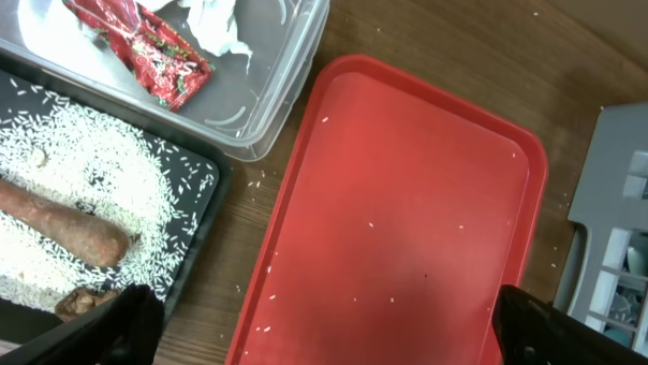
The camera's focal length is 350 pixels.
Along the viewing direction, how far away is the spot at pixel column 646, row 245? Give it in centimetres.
36.1 cm

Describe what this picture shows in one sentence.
A wrist view over a wooden table with a mostly empty red tray in the middle, a black tray of white rice-like grains and brown pieces at left, a clear bin with a crumpled wrapper at top left, and part of a grey container at right.

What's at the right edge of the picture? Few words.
grey plastic container with openings

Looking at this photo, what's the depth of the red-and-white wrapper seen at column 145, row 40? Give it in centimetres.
28.5 cm

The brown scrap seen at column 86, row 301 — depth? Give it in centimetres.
28.4 cm

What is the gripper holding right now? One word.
Nothing

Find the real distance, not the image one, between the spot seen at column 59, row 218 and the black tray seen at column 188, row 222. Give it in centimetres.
9.3 cm

